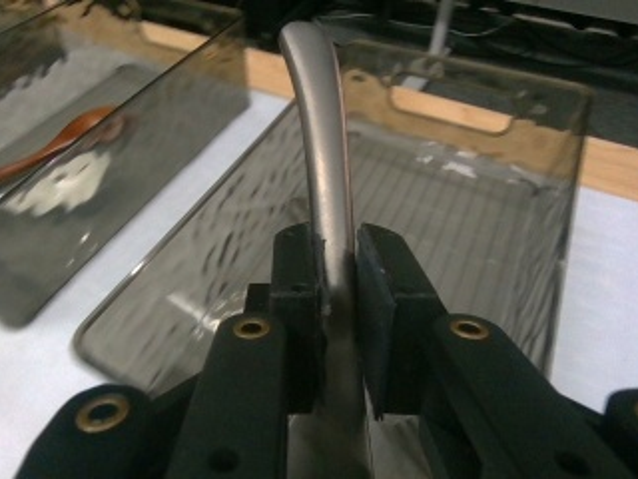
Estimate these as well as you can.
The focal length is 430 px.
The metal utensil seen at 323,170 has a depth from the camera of 3.8 in.
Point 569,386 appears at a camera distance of 8.9 in.
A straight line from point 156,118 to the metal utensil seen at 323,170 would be 8.5 in long.
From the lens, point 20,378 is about 8.6 in away.
